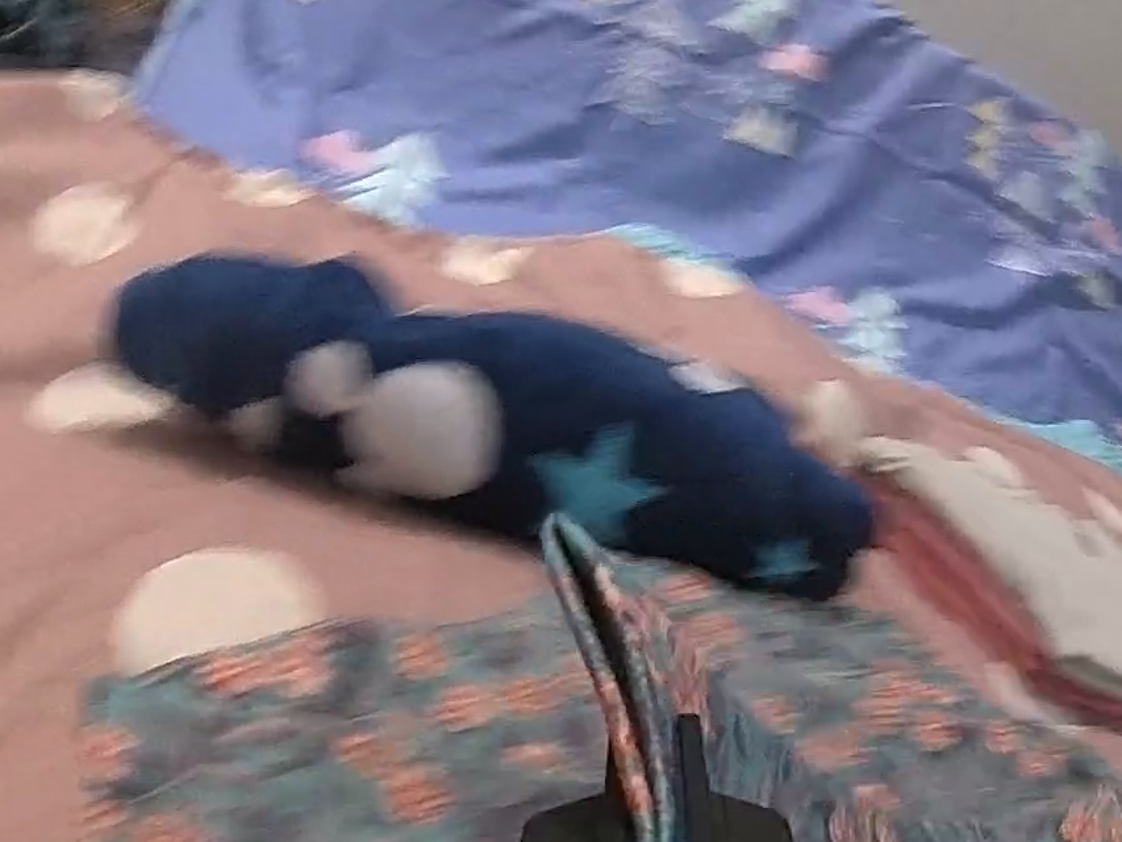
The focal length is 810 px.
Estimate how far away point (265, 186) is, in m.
0.55
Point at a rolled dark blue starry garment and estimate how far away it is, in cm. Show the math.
Position in the image: (525, 433)
Endpoints: (466, 527), (522, 312)
Size in the image = sqrt((522 - 466)^2 + (527 - 312)^2) = 222 px
Actual size: about 9.9 cm
Distance = focal length * actual size / size in the image = 810 * 9.9 / 222 = 36.1 cm
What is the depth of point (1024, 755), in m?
0.35
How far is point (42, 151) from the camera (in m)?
0.38
